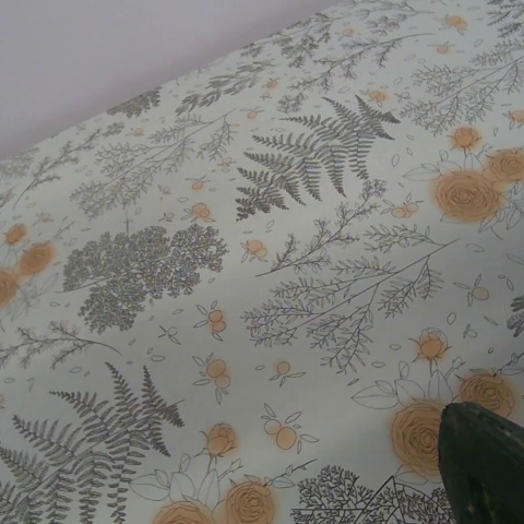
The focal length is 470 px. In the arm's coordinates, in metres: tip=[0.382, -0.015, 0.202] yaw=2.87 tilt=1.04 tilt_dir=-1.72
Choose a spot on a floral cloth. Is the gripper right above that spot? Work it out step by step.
Floral cloth: at (270, 266)
Where the gripper would land: (290, 519)
Offset right in the picture ≈ 0.000 m
Offset up in the picture ≈ 0.159 m
Picture right, in the arm's axes = (cos(yaw), sin(yaw)) = (cos(2.87), sin(2.87)) = (-0.963, 0.268)
Picture up, in the arm's axes = (-sin(yaw), cos(yaw)) = (-0.268, -0.963)
Move = offset right × picture right + offset up × picture up = 0.000 × (-0.963, 0.268) + 0.159 × (-0.268, -0.963) = (-0.043, -0.153) m
New position = tip + move = (0.382, -0.015) + (-0.043, -0.153) = (0.339, -0.168) m
Distance to move = √((-0.043)² + (-0.153)²) = 0.159 m
Lined up (within 0.02 m)? 0.159 ≥ 0.02, so no
